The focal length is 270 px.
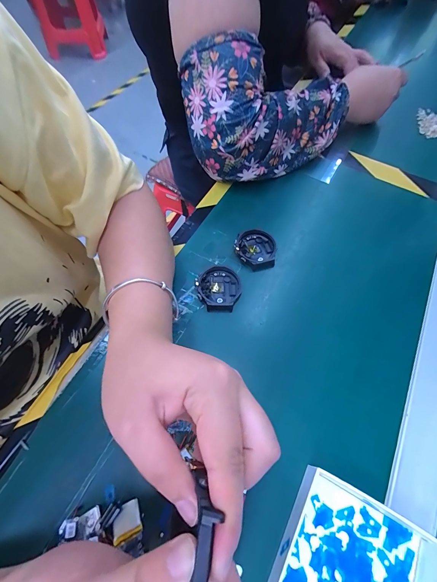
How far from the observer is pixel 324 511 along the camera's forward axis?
21.9 centimetres

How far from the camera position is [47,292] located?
10.01 inches

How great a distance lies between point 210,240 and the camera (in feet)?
1.119

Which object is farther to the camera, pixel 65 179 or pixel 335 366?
pixel 335 366

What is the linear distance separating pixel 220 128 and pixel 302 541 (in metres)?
0.412

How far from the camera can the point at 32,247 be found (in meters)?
0.231

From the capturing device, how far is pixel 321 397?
0.876 feet

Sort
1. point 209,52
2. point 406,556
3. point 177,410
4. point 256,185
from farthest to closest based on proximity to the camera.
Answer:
point 256,185
point 209,52
point 406,556
point 177,410

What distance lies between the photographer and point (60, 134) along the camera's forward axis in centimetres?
20.7

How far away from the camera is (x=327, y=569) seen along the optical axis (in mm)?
203

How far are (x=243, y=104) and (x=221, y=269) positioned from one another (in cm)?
19.3

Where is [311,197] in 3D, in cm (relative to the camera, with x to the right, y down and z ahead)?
(13.3, -13.4, 38.7)

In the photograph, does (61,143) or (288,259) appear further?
(288,259)

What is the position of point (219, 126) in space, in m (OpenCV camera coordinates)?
(0.001, -0.198, 0.327)

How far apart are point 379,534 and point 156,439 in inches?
8.29

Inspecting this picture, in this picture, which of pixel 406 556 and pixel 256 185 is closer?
pixel 406 556

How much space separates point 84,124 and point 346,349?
1.064ft

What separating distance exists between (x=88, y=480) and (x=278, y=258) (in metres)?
0.288

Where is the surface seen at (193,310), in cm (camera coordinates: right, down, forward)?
(-2.8, 2.1, 29.6)

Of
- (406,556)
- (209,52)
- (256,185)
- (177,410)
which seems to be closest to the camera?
(177,410)

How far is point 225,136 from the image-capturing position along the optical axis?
0.331m

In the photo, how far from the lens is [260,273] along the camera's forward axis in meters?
0.325

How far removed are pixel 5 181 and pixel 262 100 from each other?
298 millimetres
